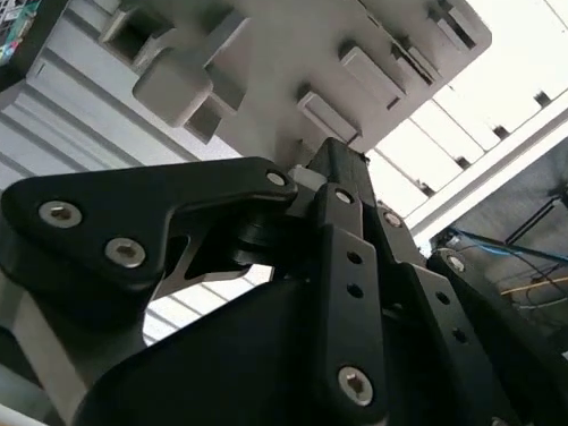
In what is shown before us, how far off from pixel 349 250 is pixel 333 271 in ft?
0.036

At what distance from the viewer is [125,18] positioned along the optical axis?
301mm

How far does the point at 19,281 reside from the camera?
0.247 feet

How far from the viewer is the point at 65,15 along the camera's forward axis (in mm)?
338

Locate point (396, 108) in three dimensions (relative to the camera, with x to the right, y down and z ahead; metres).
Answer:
(0.089, -0.083, 0.347)

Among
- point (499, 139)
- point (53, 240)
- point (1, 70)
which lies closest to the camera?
point (53, 240)

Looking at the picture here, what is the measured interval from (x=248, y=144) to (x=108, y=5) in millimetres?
148

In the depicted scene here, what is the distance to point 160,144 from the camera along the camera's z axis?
395mm

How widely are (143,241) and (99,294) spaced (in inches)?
0.46

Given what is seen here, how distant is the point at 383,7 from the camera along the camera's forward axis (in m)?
0.306

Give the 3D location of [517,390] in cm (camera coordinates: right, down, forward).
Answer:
(5.1, 3.8, 9.6)

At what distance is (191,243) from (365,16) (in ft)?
0.877

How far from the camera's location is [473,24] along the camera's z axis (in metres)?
0.303

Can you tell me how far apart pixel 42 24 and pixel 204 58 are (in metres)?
0.173

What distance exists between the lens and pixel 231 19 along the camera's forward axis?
0.301 metres

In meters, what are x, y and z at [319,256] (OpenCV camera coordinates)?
(0.007, 0.009, 0.094)

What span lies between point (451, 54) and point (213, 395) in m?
0.322

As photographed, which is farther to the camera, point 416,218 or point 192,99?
point 416,218

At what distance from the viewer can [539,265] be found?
1430 mm

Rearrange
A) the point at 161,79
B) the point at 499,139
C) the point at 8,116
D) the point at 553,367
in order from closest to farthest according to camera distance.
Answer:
1. the point at 553,367
2. the point at 161,79
3. the point at 499,139
4. the point at 8,116

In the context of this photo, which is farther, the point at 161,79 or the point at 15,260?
the point at 161,79

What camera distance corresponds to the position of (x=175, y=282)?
104 mm
